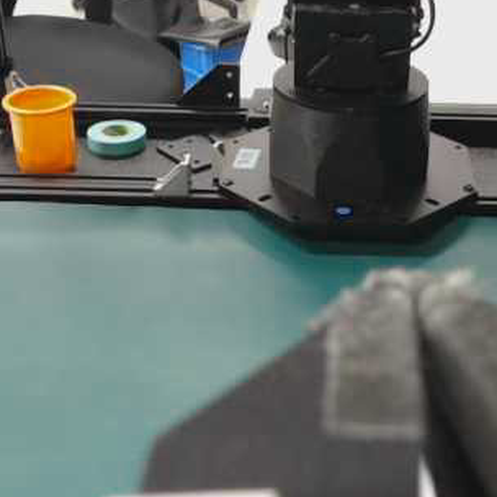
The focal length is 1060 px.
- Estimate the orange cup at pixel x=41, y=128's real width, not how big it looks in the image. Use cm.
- Roughly 4.8 cm
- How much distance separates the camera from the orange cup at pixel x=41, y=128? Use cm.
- Roughly 79.8 cm
